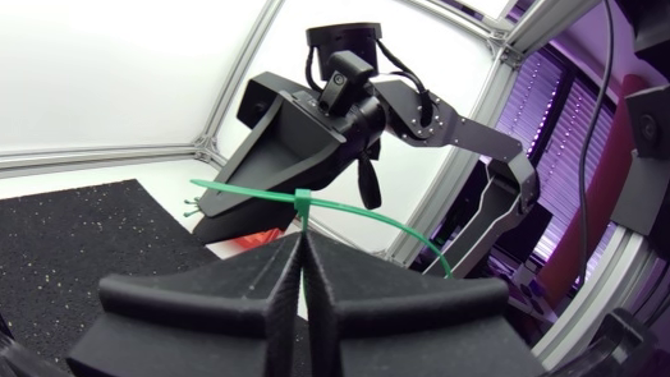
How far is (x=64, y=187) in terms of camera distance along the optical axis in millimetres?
392

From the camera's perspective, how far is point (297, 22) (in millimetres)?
805

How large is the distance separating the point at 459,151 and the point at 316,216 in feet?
1.51

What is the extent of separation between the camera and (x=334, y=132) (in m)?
0.17

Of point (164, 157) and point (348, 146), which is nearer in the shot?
point (348, 146)

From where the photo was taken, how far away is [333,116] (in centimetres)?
17.5

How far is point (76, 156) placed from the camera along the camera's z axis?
441mm

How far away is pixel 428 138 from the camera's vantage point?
0.920ft

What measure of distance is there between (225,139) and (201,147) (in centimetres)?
8.9

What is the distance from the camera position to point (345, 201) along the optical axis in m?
0.86

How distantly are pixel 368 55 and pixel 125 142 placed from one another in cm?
69.7

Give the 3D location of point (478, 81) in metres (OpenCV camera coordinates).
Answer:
(0.421, -0.293, 0.718)

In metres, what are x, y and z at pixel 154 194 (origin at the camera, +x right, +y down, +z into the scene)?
(-0.419, 0.024, 0.584)

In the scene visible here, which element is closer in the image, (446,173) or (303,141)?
(303,141)

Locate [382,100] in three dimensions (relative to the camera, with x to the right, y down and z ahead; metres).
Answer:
(0.045, -0.079, 0.252)

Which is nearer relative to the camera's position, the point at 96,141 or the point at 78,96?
the point at 78,96

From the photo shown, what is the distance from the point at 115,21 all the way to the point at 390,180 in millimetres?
806

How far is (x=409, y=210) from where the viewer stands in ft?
2.69

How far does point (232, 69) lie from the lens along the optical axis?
844 millimetres

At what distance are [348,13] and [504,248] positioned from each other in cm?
169.6

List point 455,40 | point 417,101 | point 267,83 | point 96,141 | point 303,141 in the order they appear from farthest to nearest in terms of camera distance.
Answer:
point 455,40 > point 96,141 > point 417,101 > point 267,83 > point 303,141

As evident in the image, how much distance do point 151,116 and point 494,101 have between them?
94.0 centimetres

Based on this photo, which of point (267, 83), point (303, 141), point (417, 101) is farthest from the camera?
point (417, 101)
